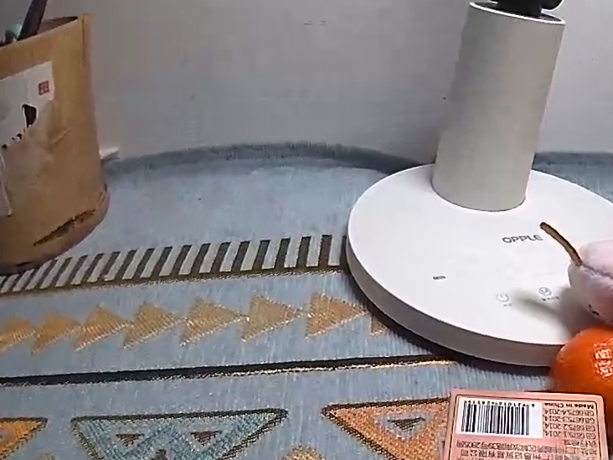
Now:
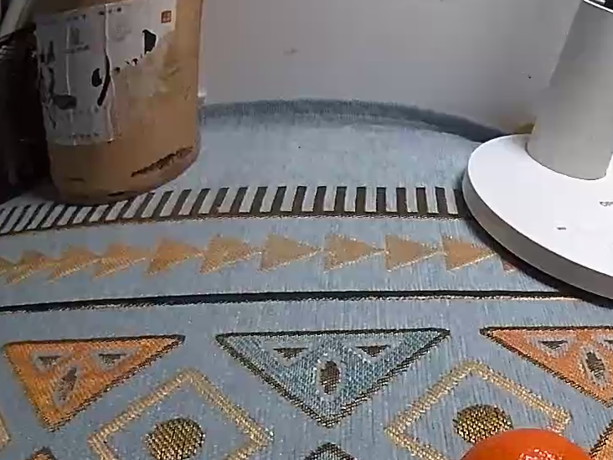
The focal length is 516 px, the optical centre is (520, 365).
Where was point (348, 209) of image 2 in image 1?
[224, 269]
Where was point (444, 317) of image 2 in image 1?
[285, 395]
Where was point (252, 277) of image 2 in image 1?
[114, 354]
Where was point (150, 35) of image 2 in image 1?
[30, 109]
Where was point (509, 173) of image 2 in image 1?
[393, 214]
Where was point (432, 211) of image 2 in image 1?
[311, 264]
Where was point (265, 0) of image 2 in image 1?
[160, 48]
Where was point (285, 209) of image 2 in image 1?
[164, 274]
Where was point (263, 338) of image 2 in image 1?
[109, 422]
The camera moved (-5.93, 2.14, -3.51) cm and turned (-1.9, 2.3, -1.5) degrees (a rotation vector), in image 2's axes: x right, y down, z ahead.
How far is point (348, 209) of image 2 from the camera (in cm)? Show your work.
In image 1: (224, 269)
Lens distortion: too large to triangulate
Depth ≈ 23.4 cm
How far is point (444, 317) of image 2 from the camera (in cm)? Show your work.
In image 1: (285, 395)
Lens distortion: too large to triangulate
Depth ≈ 20.0 cm
